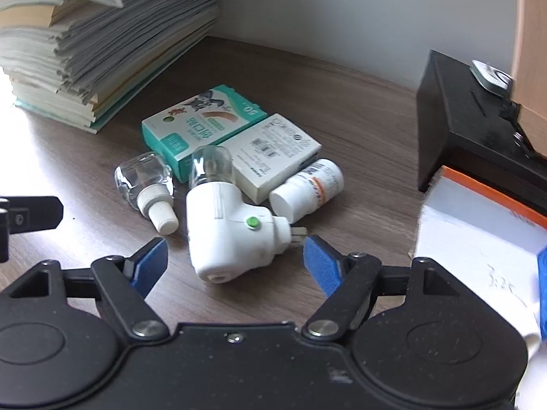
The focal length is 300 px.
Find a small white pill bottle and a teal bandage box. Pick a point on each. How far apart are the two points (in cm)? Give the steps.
Small white pill bottle: at (308, 190), depth ≈ 22.2 cm
Teal bandage box: at (202, 126), depth ≈ 27.1 cm
Gap in the image plane ≈ 10.2 cm
Depth gap = 27.1 - 22.2 = 4.9 cm
Straight-line distance = sqrt(gap in the image plane^2 + depth gap^2) = sqrt(10.2^2 + 4.9^2) = 11.3 cm
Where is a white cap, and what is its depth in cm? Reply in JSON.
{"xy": [156, 203], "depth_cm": 22.2}
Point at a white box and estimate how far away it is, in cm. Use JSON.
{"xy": [274, 153], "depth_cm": 25.5}
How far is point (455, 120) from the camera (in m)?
0.212
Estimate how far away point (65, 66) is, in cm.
23.8
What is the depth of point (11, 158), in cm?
29.4
